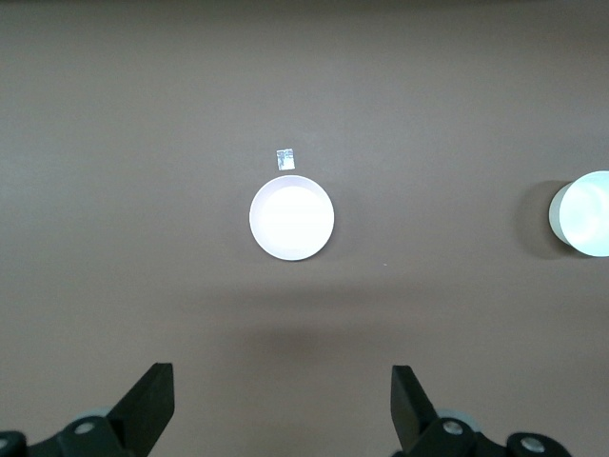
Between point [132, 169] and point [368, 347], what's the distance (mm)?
459 millimeters

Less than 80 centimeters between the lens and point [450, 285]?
Yep

